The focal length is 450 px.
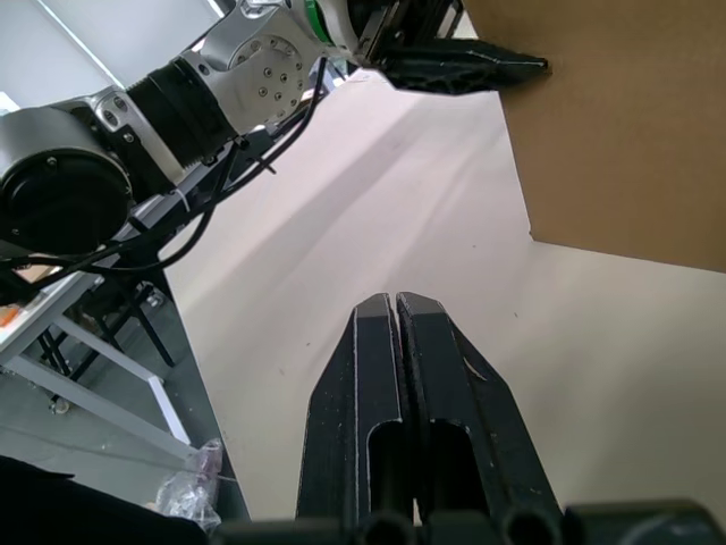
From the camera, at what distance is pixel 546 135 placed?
0.610ft

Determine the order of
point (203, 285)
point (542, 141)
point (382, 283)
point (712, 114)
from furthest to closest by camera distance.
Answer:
point (203, 285), point (382, 283), point (542, 141), point (712, 114)

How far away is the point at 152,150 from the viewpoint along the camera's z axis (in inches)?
9.72

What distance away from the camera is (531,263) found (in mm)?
223

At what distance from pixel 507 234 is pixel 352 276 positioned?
0.108m

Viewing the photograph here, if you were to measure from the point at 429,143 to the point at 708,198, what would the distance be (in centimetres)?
24.8

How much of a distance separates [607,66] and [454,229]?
0.136 meters

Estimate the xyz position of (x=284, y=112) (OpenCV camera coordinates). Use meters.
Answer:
(-0.044, -0.098, 0.271)

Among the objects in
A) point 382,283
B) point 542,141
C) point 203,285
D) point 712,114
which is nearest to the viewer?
point 712,114

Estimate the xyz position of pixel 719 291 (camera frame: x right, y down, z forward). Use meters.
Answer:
(0.132, 0.006, 0.162)

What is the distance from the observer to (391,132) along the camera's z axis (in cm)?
44.6

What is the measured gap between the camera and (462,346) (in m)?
0.075

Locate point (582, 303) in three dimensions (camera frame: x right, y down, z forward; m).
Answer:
(0.097, 0.013, 0.191)

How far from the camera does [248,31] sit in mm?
240

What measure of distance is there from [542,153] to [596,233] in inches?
1.73

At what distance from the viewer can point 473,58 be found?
18.3cm

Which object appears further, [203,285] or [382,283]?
[203,285]

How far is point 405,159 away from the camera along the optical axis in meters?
0.385

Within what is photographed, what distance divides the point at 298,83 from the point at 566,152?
0.518 feet

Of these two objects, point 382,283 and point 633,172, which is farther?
point 382,283

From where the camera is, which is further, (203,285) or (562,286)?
(203,285)

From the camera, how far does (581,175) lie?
0.611ft

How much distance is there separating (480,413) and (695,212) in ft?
0.487
